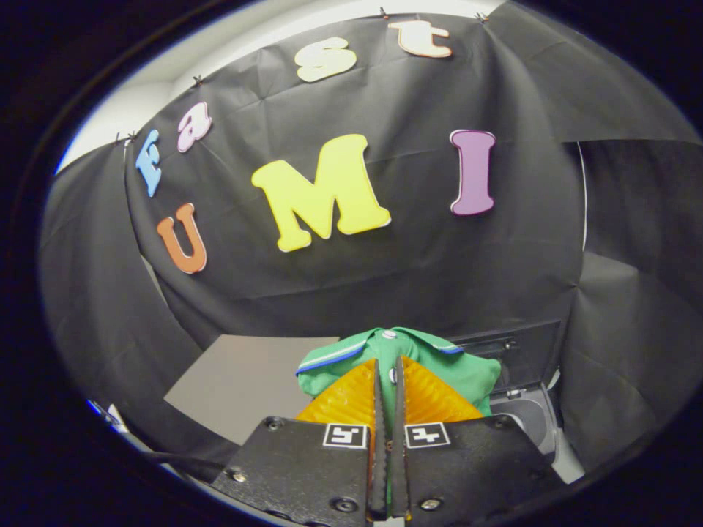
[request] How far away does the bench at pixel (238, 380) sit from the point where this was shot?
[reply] About 14.1 inches.
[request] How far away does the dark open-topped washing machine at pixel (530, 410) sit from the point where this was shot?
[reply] About 11.4 inches.
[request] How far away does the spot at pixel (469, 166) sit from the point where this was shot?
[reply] About 21.2 inches.
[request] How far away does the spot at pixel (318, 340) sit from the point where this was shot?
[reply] About 17.7 inches.
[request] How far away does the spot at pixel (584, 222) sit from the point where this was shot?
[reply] About 16.4 inches.
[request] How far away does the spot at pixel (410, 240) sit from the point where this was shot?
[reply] About 26.5 inches.
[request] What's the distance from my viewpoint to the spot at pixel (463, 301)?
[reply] About 30.3 inches.
